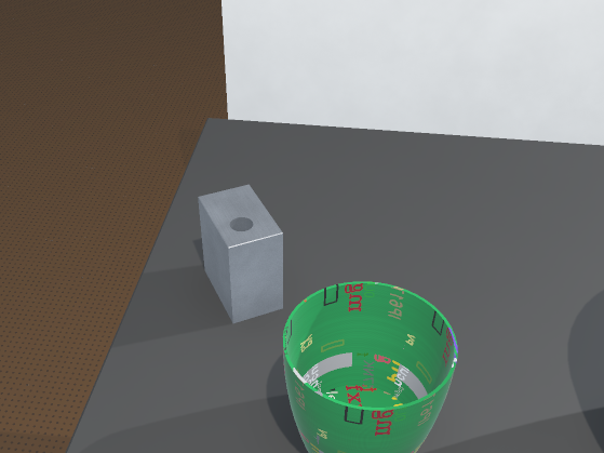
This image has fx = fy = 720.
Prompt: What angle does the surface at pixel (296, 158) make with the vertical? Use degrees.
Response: 90 deg

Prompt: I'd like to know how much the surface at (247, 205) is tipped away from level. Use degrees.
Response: 0 deg

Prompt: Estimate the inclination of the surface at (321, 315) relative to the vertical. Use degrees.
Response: 4 deg

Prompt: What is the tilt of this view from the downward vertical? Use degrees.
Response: 52 deg

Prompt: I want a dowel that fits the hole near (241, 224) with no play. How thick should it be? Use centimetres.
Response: 1.6 cm

